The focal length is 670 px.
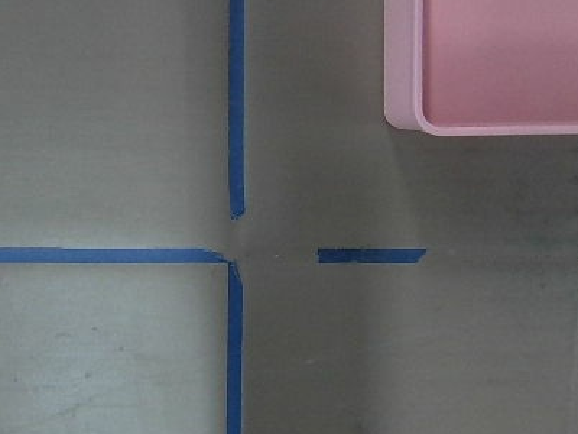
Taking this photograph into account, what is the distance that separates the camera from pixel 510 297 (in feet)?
1.56

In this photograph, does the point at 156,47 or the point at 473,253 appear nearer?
the point at 156,47

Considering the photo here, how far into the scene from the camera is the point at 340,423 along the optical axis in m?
0.47

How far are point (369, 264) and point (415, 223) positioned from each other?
4.1cm

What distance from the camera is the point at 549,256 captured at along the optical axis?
47.6 cm

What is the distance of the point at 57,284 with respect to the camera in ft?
1.45

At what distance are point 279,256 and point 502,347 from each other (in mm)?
168

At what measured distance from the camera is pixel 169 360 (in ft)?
1.49

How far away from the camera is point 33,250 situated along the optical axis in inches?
17.27

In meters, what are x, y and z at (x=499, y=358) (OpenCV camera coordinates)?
(0.146, 0.098, 0.478)

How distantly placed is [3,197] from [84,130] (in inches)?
2.77

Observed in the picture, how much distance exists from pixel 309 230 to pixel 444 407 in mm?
157

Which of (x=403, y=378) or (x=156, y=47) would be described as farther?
(x=403, y=378)

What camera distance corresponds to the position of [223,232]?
0.45 m

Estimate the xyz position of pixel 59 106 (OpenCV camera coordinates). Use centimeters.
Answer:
(-15.1, -7.3, 43.3)

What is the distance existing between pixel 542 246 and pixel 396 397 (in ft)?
0.47

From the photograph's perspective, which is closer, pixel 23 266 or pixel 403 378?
pixel 23 266

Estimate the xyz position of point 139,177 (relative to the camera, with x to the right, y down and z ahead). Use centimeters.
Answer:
(-10.0, -2.7, 44.2)

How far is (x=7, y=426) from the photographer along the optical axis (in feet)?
1.46

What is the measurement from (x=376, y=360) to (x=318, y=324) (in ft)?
0.16

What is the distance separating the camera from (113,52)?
43.4 cm
